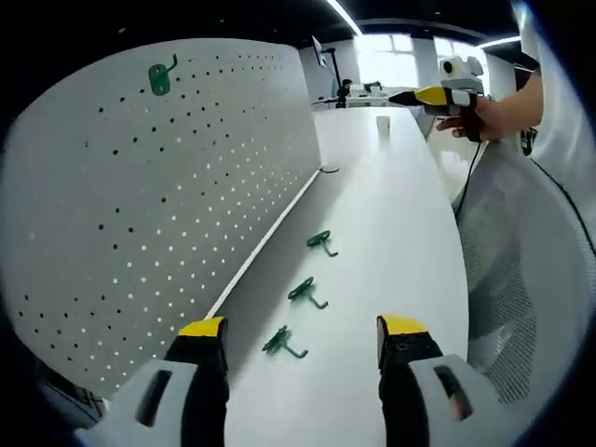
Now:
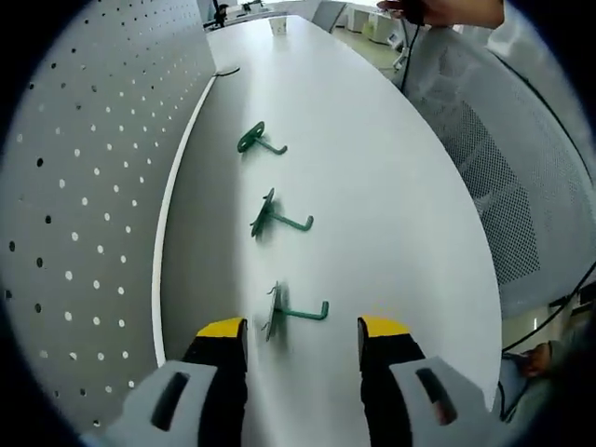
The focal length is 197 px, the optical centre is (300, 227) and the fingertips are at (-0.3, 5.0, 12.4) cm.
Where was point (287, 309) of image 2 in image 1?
[283, 343]
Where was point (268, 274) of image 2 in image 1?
[286, 322]
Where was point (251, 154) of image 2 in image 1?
[315, 250]
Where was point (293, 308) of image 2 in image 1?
[288, 344]
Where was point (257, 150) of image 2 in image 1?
[319, 249]
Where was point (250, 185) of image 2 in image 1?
[301, 275]
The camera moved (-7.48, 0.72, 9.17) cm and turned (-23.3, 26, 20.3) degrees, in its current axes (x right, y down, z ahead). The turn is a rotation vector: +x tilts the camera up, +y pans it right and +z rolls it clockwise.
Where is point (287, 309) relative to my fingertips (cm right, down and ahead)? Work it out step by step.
In image 1: (283, 343)
Lens distortion: too large to triangulate
Depth by eye ≈ 14.0 cm
Right of the camera ≈ -1.0 cm
Down from the camera ≈ 6.2 cm
From the fingertips = (right, down, depth) - fingertips = (-1.0, 6.2, 14.0) - (-0.3, 5.0, 12.4) = (-0.7, 1.2, 1.6) cm
Would closing now pinch that exact spot? no
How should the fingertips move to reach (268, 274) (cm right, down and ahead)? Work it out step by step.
In image 1: (286, 322)
Lens distortion: too large to triangulate
Depth by eye ≈ 15.2 cm
Right of the camera ≈ -2.6 cm
Down from the camera ≈ 3.7 cm
From the fingertips = (right, down, depth) - fingertips = (-2.6, 3.7, 15.2) - (-0.3, 5.0, 12.4) = (-2.3, -1.3, 2.8) cm
Would closing now pinch that exact spot? no
